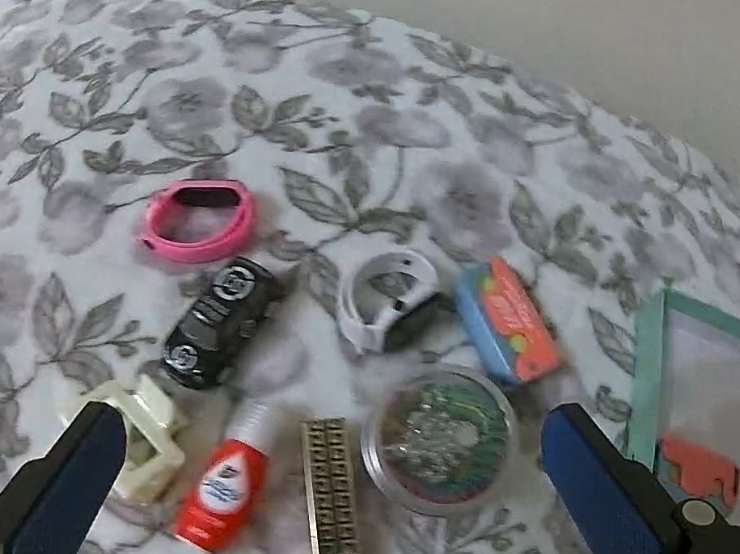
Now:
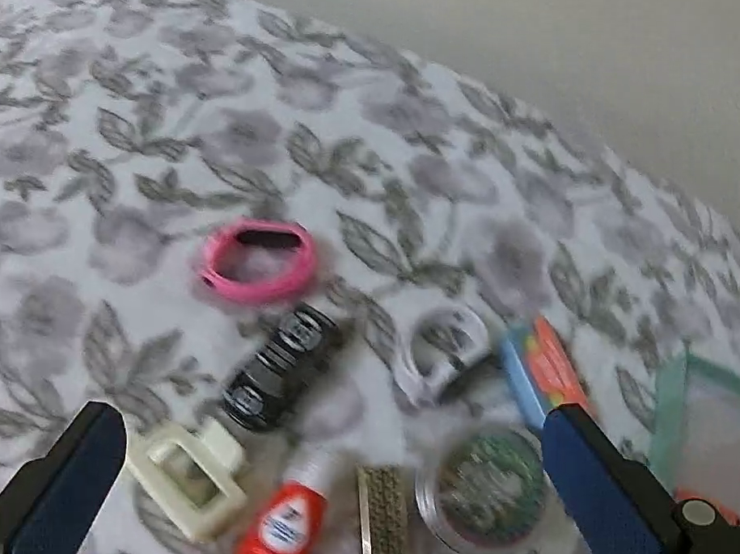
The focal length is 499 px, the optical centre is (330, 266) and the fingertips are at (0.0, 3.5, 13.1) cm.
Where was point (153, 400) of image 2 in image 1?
[96, 364]
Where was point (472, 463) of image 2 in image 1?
[423, 412]
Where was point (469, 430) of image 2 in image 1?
[419, 378]
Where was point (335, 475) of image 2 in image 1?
[277, 430]
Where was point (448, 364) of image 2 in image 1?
[391, 307]
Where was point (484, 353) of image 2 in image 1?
[430, 293]
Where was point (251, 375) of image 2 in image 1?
[187, 331]
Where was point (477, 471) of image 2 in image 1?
[428, 420]
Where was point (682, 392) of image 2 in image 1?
[664, 333]
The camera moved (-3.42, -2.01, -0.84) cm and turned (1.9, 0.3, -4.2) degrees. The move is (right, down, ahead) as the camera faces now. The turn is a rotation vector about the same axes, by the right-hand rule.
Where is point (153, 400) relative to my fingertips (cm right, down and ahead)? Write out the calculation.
Same point in image 1: (96, 364)
Lens distortion: too large to triangulate
Depth ≈ 24.3 cm
Right of the camera ≈ -9.3 cm
Down from the camera ≈ 7.1 cm
From the fingertips = (right, down, depth) - fingertips = (-9.3, 7.1, 24.3) - (0.0, 3.5, 13.1) = (-9.3, 3.6, 11.2) cm
Would the fingertips close on that exact spot? no
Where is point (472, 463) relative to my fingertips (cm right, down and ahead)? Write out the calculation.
Same point in image 1: (423, 412)
Lens distortion: too large to triangulate
Depth ≈ 21.8 cm
Right of the camera ≈ 6.8 cm
Down from the camera ≈ 9.4 cm
From the fingertips = (right, down, depth) - fingertips = (6.8, 9.4, 21.8) - (0.0, 3.5, 13.1) = (6.8, 5.9, 8.7) cm
Would the fingertips close on that exact spot? no
